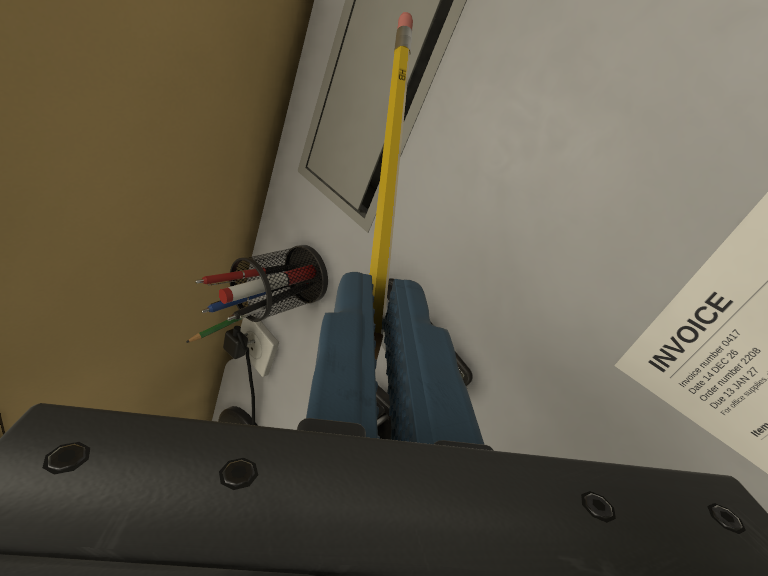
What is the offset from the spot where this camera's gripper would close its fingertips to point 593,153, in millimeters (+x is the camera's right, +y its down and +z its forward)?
(166, -110, 183)

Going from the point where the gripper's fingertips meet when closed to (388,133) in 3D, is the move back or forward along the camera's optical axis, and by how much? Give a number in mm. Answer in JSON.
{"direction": "forward", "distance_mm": 28}

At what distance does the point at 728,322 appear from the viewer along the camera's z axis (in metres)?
0.306

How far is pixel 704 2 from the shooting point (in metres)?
0.274

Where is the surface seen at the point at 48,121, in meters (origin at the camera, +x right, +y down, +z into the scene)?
(-0.307, -0.152, 0.392)

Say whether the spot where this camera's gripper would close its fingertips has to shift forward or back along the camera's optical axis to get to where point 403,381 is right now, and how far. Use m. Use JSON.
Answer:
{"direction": "back", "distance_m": 0.049}

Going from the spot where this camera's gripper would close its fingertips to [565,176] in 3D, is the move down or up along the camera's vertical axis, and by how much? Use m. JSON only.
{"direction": "up", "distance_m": 0.096}

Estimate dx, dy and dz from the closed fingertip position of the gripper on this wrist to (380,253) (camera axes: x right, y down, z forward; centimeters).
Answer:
(0.1, -1.7, 0.7)

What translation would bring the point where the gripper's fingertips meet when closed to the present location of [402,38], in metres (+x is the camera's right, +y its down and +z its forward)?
(0.011, -0.120, 0.046)

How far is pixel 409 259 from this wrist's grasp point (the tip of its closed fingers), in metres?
0.330

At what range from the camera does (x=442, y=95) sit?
1.331 ft

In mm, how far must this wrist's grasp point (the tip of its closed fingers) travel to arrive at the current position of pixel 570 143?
273

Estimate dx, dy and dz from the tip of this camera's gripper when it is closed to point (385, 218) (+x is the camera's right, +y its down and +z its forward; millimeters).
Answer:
(3, -31, 13)

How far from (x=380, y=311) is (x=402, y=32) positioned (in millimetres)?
136

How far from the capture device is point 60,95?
0.386m

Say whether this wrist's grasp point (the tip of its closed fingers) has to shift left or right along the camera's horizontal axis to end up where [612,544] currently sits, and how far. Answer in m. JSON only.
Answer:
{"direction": "right", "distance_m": 0.032}

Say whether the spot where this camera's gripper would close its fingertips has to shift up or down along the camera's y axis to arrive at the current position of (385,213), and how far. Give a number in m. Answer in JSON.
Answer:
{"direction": "up", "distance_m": 0.033}

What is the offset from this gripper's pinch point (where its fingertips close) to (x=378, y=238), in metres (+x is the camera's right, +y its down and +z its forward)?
(0.000, -0.023, 0.010)
